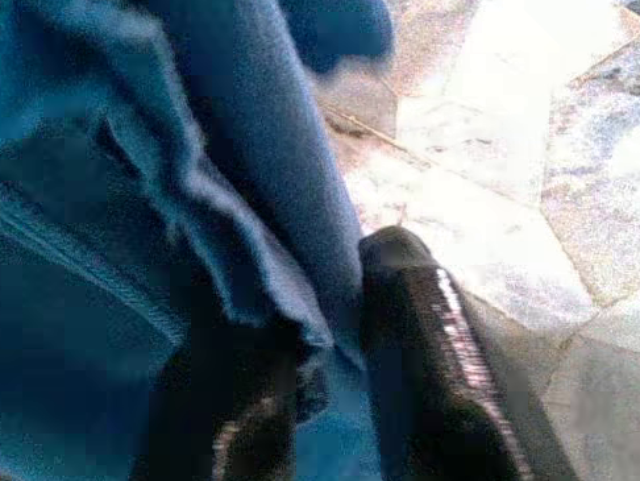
Question: Camera-to-point at [231, 349] range in cm?
Answer: 6.2 centimetres

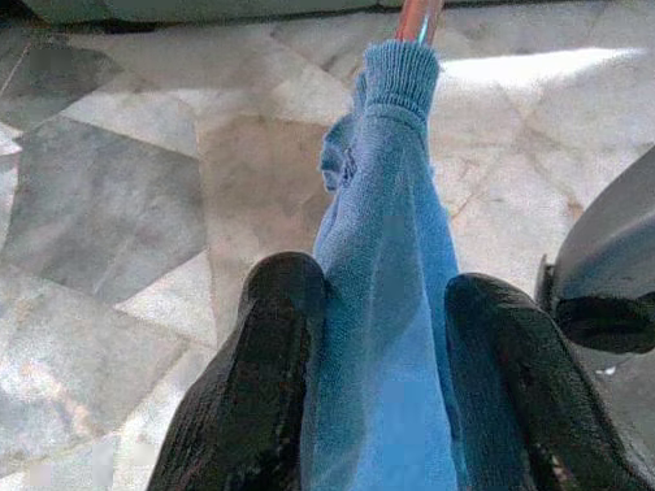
Question: Camera-to-point at [34, 403] range in cm?
Answer: 78.6 centimetres

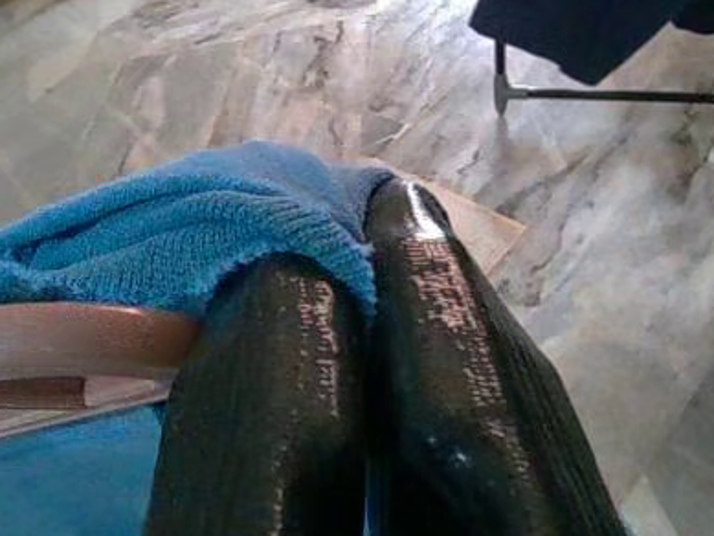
Question: Camera-to-point at [408, 369] range in cm?
Answer: 6.3 centimetres

